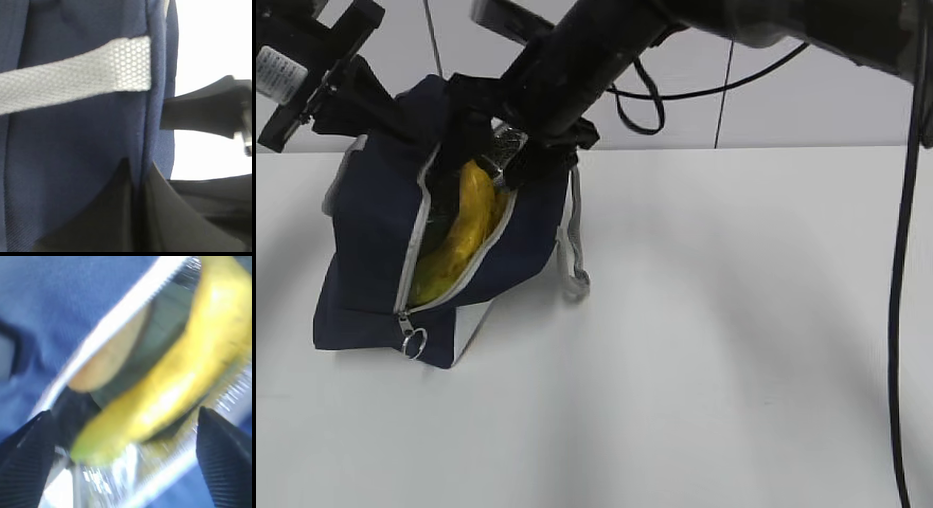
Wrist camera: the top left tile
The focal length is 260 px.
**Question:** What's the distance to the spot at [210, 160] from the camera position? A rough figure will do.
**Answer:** 56 cm

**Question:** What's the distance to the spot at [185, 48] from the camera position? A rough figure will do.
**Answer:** 48 cm

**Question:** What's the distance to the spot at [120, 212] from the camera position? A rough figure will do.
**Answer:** 7 cm

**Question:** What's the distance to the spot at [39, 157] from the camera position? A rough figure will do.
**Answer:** 14 cm

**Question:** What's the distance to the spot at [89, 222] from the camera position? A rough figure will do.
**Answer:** 7 cm

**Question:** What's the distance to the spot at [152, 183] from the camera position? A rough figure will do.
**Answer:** 9 cm

